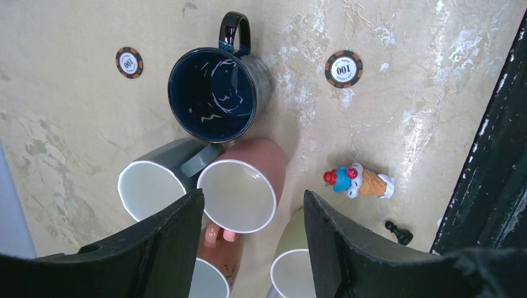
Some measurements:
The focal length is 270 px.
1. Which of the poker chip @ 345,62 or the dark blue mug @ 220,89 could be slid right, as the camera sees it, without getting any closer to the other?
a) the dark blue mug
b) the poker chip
b) the poker chip
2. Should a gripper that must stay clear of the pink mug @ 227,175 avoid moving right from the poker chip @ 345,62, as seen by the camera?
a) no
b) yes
a) no
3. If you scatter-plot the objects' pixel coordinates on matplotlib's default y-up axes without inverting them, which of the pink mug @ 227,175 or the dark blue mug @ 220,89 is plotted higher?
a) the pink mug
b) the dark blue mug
a) the pink mug
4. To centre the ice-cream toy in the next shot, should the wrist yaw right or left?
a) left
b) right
b) right
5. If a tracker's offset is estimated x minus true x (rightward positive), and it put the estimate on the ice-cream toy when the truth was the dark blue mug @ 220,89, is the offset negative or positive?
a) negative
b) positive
b) positive
